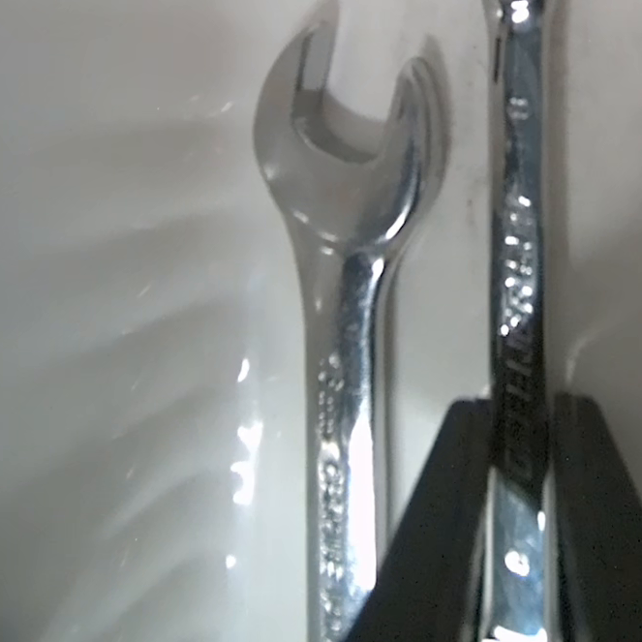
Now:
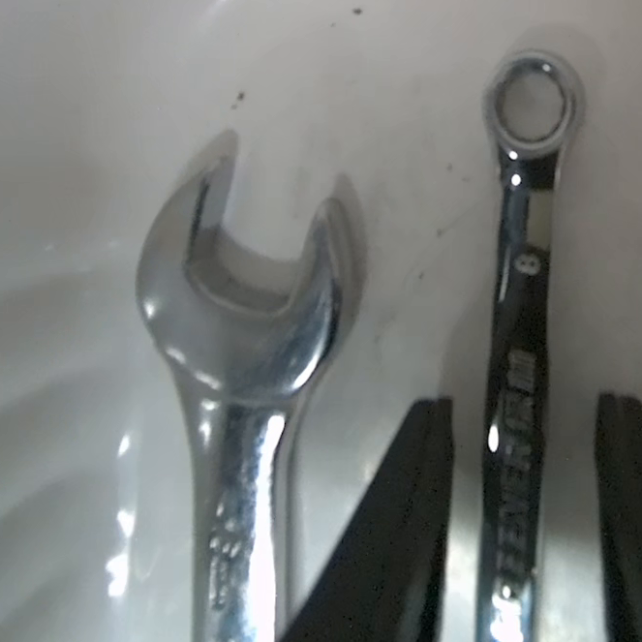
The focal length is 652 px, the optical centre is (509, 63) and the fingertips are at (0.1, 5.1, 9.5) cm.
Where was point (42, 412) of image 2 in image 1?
[178, 241]
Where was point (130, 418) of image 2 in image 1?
[255, 258]
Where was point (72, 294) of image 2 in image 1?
[200, 144]
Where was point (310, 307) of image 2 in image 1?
[396, 160]
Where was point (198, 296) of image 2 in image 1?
[303, 148]
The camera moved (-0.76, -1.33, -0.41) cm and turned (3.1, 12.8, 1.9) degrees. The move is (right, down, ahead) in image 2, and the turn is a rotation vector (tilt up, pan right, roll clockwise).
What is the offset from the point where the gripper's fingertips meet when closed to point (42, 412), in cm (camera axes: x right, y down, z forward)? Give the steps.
Same point in image 1: (178, 241)
Lens distortion: small, but non-square pixels can throw off triangulation
Estimated depth ≈ 10.5 cm
Right of the camera ≈ -7.6 cm
Down from the camera ≈ 5.3 cm
From the fingertips = (right, down, depth) − fingertips = (-7.6, 5.3, 10.5) − (0.1, 5.1, 9.5) = (-7.7, 0.2, 1.0) cm
Between the fingers? no
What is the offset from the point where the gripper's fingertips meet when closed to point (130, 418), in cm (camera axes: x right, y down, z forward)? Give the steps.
Same point in image 1: (255, 258)
Lens distortion: small, but non-square pixels can throw off triangulation
Estimated depth ≈ 10.4 cm
Right of the camera ≈ -6.1 cm
Down from the camera ≈ 5.3 cm
From the fingertips = (right, down, depth) − fingertips = (-6.1, 5.3, 10.4) − (0.1, 5.1, 9.5) = (-6.2, 0.2, 0.9) cm
Between the fingers? no
